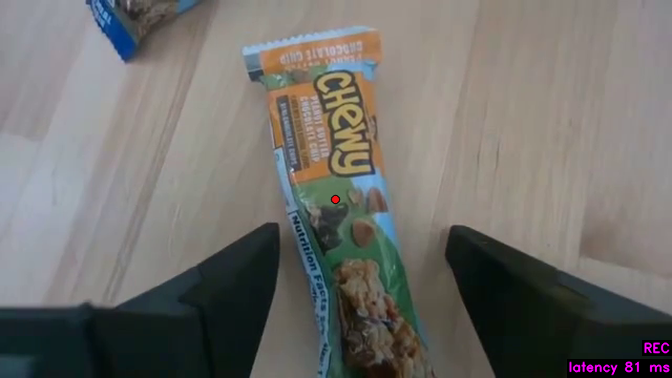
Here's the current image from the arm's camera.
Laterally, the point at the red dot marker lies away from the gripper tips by 1.1 centimetres left.
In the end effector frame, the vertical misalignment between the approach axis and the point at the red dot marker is 2.1 centimetres up.
